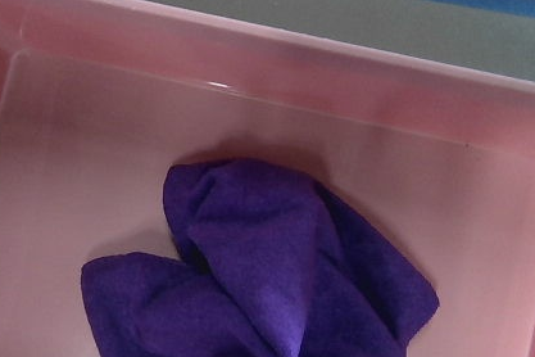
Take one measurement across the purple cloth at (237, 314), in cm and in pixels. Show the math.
True span ~ 17.5 cm
Edge pixels: (86, 314), (433, 314)
Apparent span = 433 - 86 = 347 px
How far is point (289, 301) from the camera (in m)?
0.264
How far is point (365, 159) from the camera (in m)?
0.319
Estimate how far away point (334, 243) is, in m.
0.295
